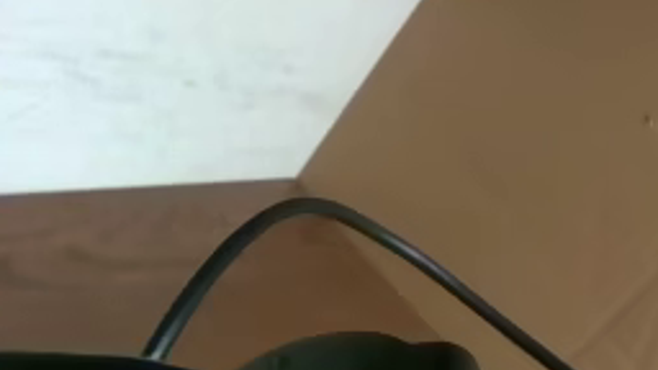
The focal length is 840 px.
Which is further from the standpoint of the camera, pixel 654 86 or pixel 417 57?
pixel 417 57

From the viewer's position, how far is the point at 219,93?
0.869 m

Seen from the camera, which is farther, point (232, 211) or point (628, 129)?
point (232, 211)

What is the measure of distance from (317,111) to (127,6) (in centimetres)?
35.3

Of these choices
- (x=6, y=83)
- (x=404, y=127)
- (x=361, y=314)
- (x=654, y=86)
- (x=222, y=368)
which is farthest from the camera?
(x=404, y=127)

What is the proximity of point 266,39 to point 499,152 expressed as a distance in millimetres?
285

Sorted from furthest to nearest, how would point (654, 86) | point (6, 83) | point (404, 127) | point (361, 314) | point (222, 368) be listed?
1. point (404, 127)
2. point (361, 314)
3. point (654, 86)
4. point (222, 368)
5. point (6, 83)

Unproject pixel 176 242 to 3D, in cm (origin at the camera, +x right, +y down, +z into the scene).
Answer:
(-14.2, 5.7, 85.1)

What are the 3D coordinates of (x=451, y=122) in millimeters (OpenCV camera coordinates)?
(143, -73, 975)

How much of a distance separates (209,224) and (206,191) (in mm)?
65

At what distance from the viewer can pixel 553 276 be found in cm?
91.6

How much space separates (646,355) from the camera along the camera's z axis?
86.1 centimetres

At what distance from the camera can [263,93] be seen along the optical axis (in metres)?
0.921

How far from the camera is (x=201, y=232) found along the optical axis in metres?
0.893

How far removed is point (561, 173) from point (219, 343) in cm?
40.6

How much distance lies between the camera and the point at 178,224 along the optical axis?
0.878 metres

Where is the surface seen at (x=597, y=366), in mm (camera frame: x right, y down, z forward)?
(300, 203, 894)

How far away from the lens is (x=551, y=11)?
0.901m

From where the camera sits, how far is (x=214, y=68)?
2.731 ft

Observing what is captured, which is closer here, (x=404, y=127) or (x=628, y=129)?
(x=628, y=129)

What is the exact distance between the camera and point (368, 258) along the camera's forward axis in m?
1.049

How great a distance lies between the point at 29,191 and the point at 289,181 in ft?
1.193

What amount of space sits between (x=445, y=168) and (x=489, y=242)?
102 mm
